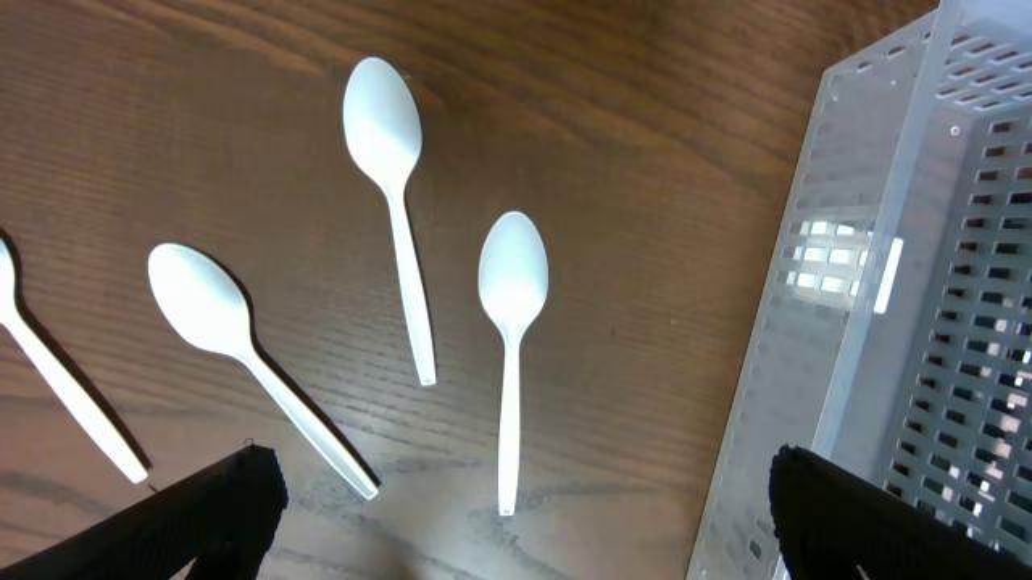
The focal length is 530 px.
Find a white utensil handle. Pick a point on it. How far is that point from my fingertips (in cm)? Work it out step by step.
Where the fingertips would meet: at (514, 476), depth ≈ 9.5 cm
White utensil handle: at (73, 395), depth ≈ 26.0 cm
Forward = object depth - fingertip depth = 26.0 - 9.5 = 16.5 cm
Right of the fingertips ≈ -22.4 cm
Down from the fingertips ≈ 1.9 cm
Total distance = √(forward² + right² + down²) = √(16.5² + (-22.4)² + 1.9²) = 27.9 cm
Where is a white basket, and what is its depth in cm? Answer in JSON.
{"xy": [894, 389], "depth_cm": 31.7}
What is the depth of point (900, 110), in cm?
22.2
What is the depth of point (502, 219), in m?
0.278
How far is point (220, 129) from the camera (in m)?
0.256
